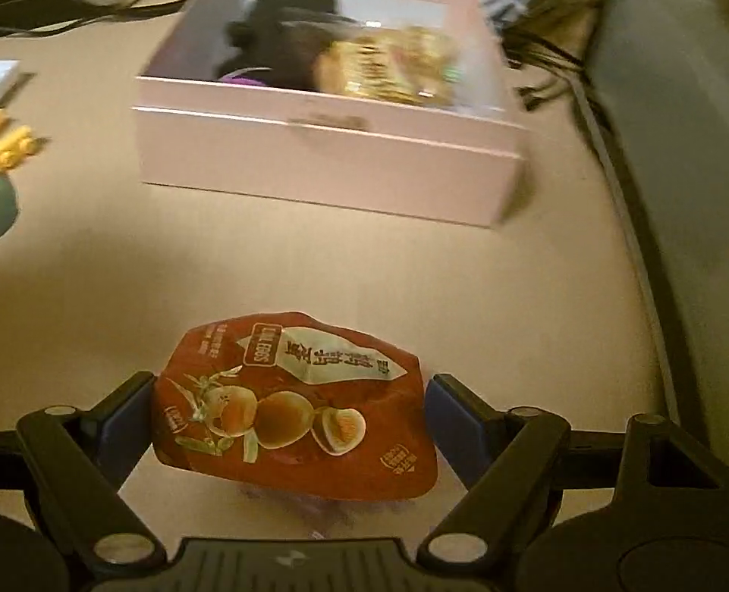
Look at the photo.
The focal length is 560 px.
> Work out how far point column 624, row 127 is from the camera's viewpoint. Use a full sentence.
Seen from the camera, point column 624, row 127 lies at a depth of 0.33 m.
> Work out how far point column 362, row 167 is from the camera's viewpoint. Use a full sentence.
Seen from the camera, point column 362, row 167 lies at a depth of 0.29 m.
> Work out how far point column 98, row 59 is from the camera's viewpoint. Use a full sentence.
Seen from the camera, point column 98, row 59 lies at a depth of 0.38 m.
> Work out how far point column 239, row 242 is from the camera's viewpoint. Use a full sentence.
Seen from the camera, point column 239, row 242 lies at a depth of 0.28 m.
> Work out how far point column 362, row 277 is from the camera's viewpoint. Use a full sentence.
Seen from the camera, point column 362, row 277 lies at a depth of 0.28 m.
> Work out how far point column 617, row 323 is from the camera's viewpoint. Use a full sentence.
Seen from the camera, point column 617, row 323 lies at a depth of 0.29 m.
